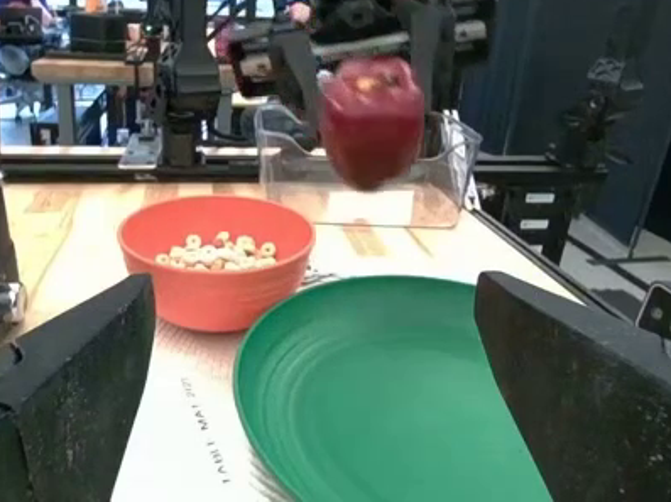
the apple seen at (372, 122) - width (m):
0.053
